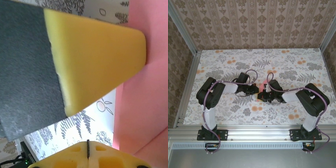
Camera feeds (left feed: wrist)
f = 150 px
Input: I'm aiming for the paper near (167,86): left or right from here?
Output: Right.
